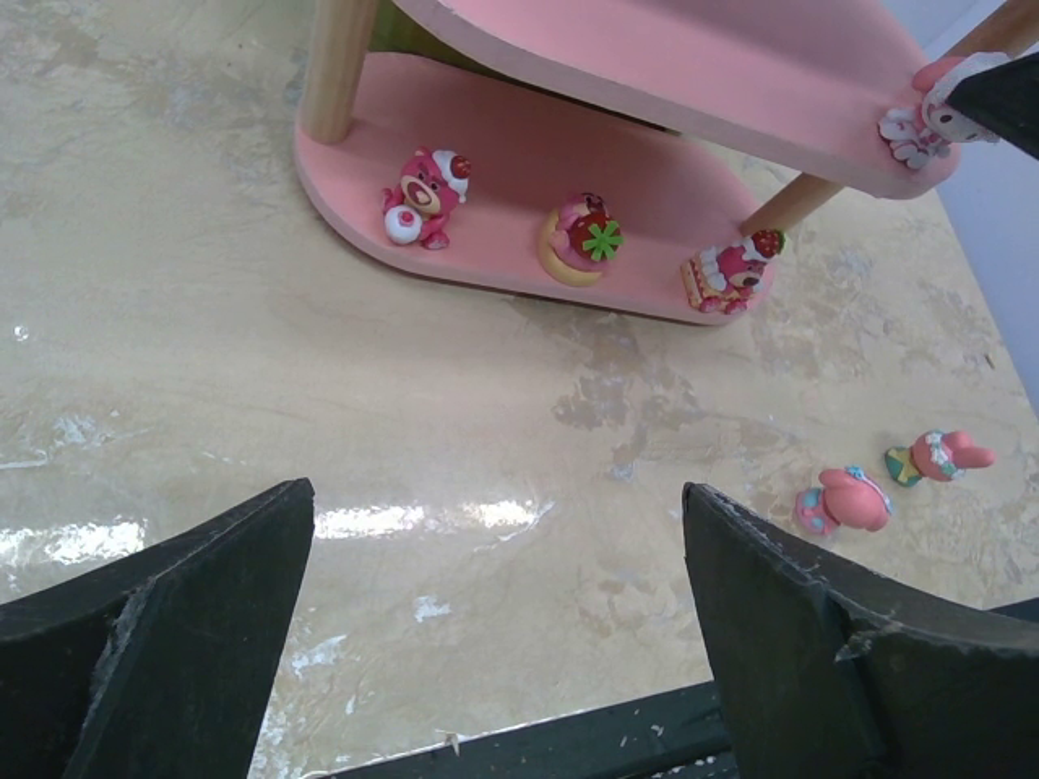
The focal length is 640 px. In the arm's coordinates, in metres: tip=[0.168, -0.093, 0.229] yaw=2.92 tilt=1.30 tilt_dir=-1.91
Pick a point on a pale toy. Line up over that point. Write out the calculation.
Pale toy: pixel (578, 242)
Where the gripper would land: (347, 601)
Gap right in the picture ≈ 0.109 m
Gap up in the picture ≈ 0.216 m
Picture right, in the arm's axes = (cos(yaw), sin(yaw)) = (cos(2.92), sin(2.92)) = (-0.976, 0.220)
Picture up, in the arm's axes = (-sin(yaw), cos(yaw)) = (-0.220, -0.976)
Move = gap right × picture right + gap up × picture up = 0.109 × (-0.976, 0.220) + 0.216 × (-0.220, -0.976) = (-0.154, -0.187) m
Goal = tip + move = (0.168, -0.093) + (-0.154, -0.187) = (0.014, -0.280) m
Length of the move = √((-0.154)² + (-0.187)²) = 0.242 m
Already lined up (within 0.02 m)? 0.242 ≥ 0.02, so no
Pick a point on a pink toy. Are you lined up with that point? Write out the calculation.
Pink toy: pixel (431, 190)
Where the gripper would land: (347, 601)
Gap right in the picture ≈ 0.011 m
Gap up in the picture ≈ 0.217 m
Picture right, in the arm's axes = (cos(yaw), sin(yaw)) = (cos(2.92), sin(2.92)) = (-0.976, 0.220)
Picture up, in the arm's axes = (-sin(yaw), cos(yaw)) = (-0.220, -0.976)
Move = gap right × picture right + gap up × picture up = 0.011 × (-0.976, 0.220) + 0.217 × (-0.220, -0.976) = (-0.058, -0.209) m
Goal = tip + move = (0.168, -0.093) + (-0.058, -0.209) = (0.110, -0.302) m
Length of the move = √((-0.058)² + (-0.209)²) = 0.217 m
Lined up (within 0.02 m)? 0.217 ≥ 0.02, so no
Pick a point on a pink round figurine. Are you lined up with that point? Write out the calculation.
Pink round figurine: pixel (849, 499)
Where the gripper would land: (347, 601)
Gap right in the picture ≈ 0.339 m
Gap up in the picture ≈ 0.079 m
Picture right, in the arm's axes = (cos(yaw), sin(yaw)) = (cos(2.92), sin(2.92)) = (-0.976, 0.220)
Picture up, in the arm's axes = (-sin(yaw), cos(yaw)) = (-0.220, -0.976)
Move = gap right × picture right + gap up × picture up = 0.339 × (-0.976, 0.220) + 0.079 × (-0.220, -0.976) = (-0.348, -0.003) m
Goal = tip + move = (0.168, -0.093) + (-0.348, -0.003) = (-0.180, -0.096) m
Length of the move = √((-0.348)² + (-0.003)²) = 0.348 m
Lined up (within 0.02 m)? 0.348 ≥ 0.02, so no
